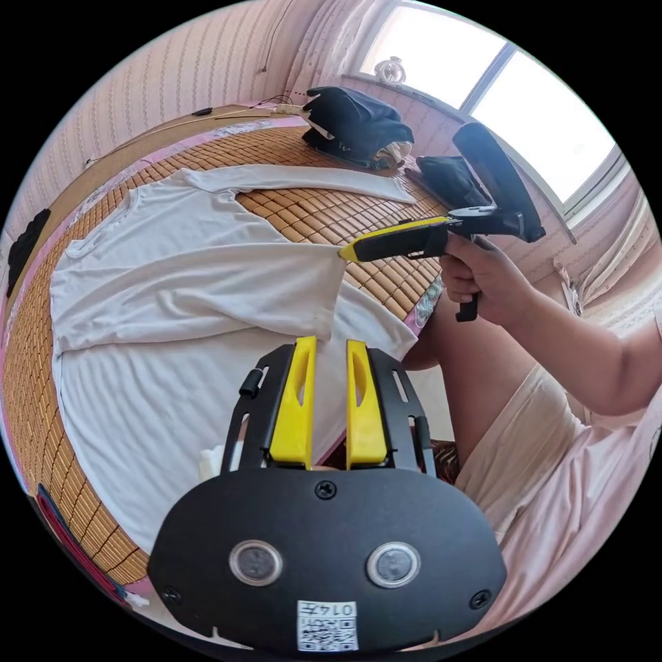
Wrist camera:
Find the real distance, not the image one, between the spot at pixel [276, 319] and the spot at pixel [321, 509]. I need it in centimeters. 17.4 cm.
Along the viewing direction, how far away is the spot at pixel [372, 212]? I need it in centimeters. 32.3 cm.
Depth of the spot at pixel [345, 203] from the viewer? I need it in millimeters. 314 mm.
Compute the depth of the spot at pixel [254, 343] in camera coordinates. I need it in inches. 7.3 in.
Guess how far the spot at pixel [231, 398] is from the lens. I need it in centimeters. 16.5 cm.
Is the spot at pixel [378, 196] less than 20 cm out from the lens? No.
